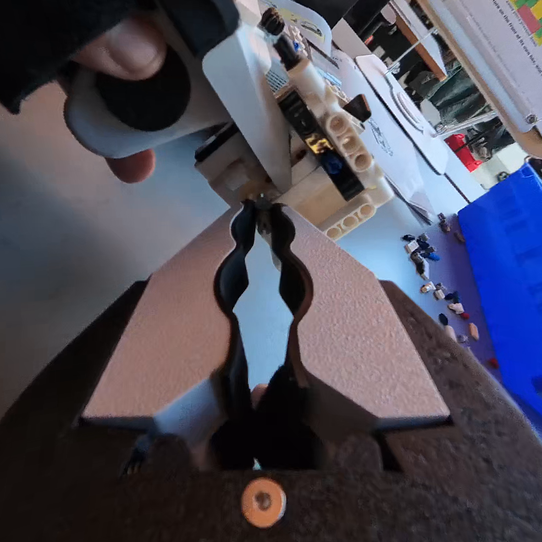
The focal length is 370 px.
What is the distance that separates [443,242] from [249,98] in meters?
0.390

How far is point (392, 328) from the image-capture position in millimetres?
82

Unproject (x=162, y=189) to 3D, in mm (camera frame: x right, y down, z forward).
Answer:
(-54, -42, 182)

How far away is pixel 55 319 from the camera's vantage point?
0.415 ft

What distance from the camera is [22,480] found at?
2.27 inches

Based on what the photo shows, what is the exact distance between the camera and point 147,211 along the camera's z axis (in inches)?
6.71

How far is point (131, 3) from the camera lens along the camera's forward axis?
8.1 centimetres

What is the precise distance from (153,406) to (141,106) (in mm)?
84

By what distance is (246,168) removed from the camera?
0.139 metres

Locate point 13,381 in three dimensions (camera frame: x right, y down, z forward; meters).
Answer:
(-0.077, 0.032, 0.112)

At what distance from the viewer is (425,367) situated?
0.244 feet

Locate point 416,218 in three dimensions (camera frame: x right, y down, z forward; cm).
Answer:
(16.3, -6.1, 41.1)

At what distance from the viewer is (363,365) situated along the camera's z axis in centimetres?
7.4

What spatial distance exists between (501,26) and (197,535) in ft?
1.971

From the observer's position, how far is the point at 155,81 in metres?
0.103
